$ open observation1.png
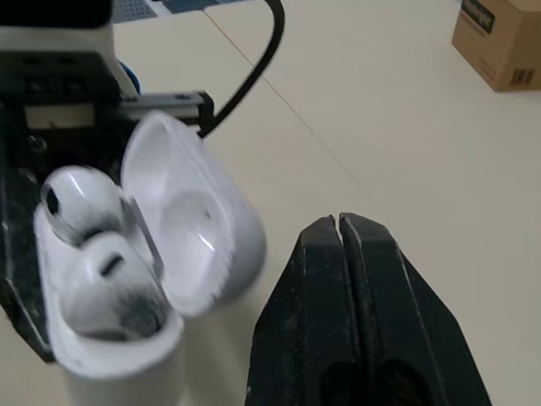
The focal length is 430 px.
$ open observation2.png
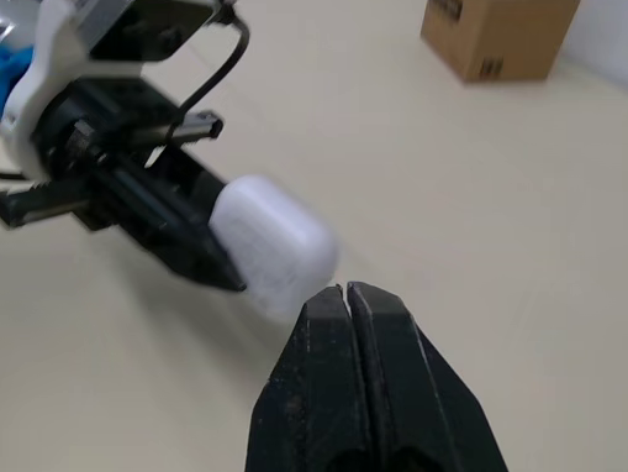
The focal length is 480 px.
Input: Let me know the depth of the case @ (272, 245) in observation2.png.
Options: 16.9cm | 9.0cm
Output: 16.9cm
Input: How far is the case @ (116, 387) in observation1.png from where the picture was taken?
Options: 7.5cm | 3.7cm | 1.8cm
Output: 7.5cm
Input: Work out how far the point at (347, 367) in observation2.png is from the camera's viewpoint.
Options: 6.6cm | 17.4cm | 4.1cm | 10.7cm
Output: 6.6cm
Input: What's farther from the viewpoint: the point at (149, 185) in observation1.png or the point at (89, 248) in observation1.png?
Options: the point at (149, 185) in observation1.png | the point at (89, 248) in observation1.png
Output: the point at (149, 185) in observation1.png
